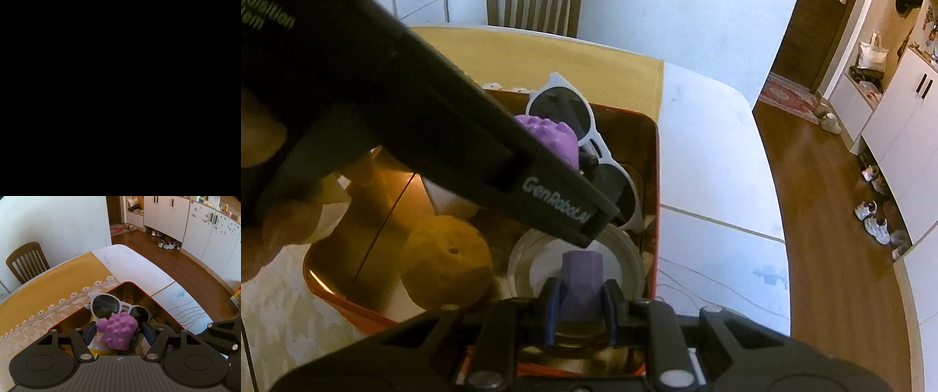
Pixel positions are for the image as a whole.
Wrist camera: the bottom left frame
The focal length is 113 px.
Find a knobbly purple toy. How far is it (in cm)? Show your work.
Location: (119, 332)
Edges: (98, 320), (133, 337)
Span in the image = sqrt((133 - 98)^2 + (337 - 320)^2) = 39 px
Actual span: about 4.5 cm
Distance from the camera = focal length * actual span / span in the image = 113 * 4.5 / 39 = 13.0 cm
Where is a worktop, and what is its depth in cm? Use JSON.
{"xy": [135, 266], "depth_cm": 32.4}
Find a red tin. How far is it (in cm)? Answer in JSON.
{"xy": [157, 305], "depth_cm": 17.3}
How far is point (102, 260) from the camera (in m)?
0.349
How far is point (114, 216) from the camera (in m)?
2.238
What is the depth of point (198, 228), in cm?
107.9
